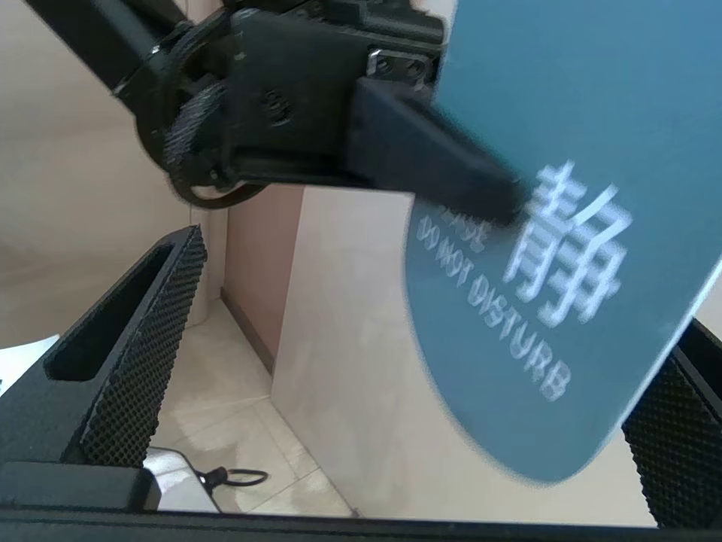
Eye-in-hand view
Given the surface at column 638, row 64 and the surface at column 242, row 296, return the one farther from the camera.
the surface at column 242, row 296
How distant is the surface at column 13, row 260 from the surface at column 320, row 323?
approx. 533 millimetres
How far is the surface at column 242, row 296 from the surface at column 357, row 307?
approx. 565 millimetres
